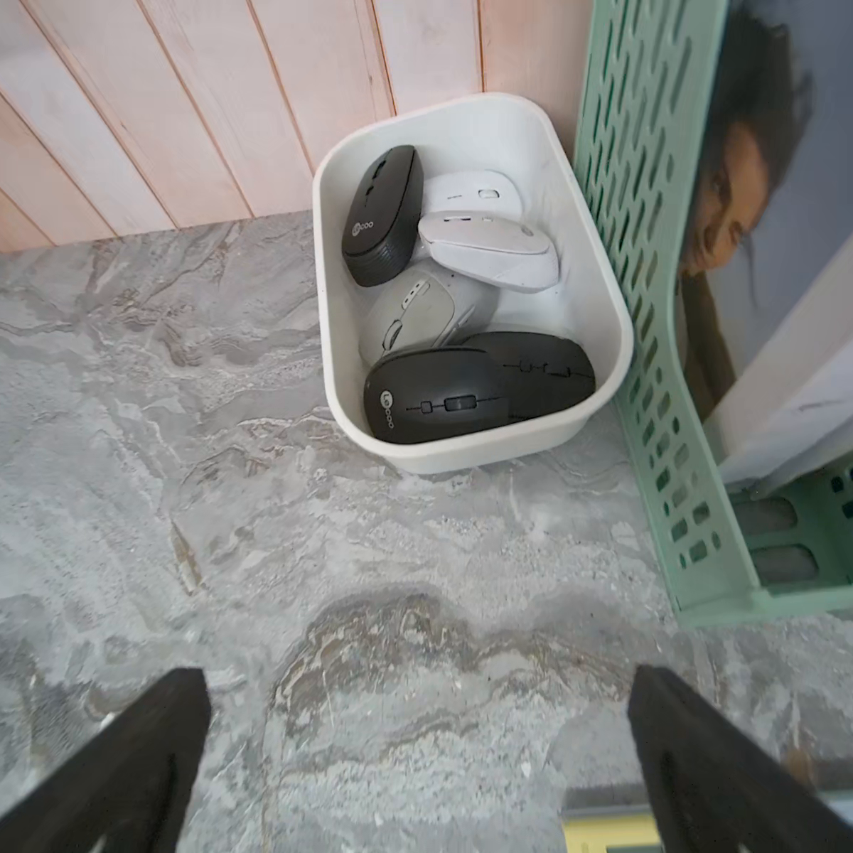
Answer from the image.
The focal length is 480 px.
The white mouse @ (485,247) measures 0.043 m across.
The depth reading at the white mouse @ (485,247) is 0.301 m.
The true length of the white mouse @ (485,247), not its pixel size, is 0.096 m.
